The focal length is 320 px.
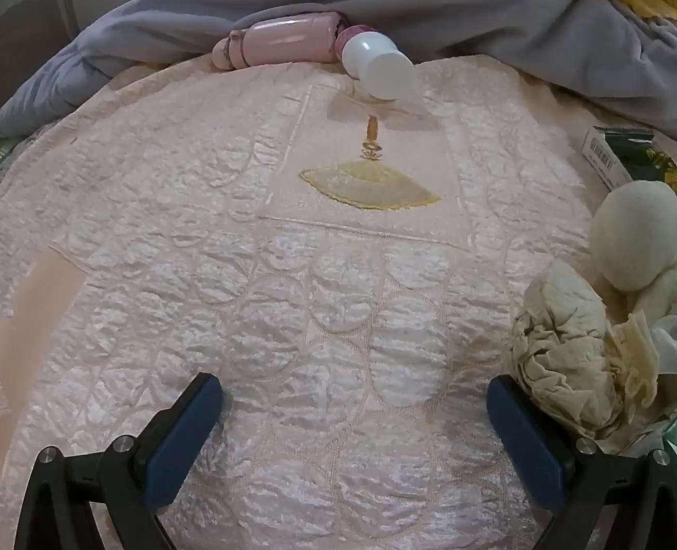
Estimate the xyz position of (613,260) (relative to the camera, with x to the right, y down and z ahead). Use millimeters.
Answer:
(111, -8, 93)

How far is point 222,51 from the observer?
28.5 centimetres

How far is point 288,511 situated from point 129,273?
0.129 m

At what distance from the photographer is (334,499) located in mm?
76

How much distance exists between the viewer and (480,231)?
141 mm

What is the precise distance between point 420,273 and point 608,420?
91mm

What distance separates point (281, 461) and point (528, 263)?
129 mm

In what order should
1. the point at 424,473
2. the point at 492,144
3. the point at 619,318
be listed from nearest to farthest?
the point at 424,473, the point at 619,318, the point at 492,144

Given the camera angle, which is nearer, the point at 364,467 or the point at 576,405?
the point at 576,405

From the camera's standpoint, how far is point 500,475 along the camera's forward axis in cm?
7.5

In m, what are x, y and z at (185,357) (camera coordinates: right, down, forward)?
(-0.059, 0.030, 0.107)

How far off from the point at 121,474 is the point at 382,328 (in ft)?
0.316

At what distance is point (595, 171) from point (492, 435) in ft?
0.677

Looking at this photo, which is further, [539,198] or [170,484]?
[539,198]

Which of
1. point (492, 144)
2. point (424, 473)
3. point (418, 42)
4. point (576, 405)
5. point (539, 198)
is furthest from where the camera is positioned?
point (418, 42)

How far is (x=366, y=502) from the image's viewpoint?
0.075 metres

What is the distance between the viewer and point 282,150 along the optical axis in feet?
0.604

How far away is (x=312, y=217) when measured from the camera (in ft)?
0.488

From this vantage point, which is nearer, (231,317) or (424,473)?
(424,473)

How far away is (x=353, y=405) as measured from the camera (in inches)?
3.78

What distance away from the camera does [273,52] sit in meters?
0.269

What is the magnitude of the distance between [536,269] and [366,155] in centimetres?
11.6

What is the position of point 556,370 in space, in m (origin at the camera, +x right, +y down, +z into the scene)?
(0.058, 0.025, 0.067)
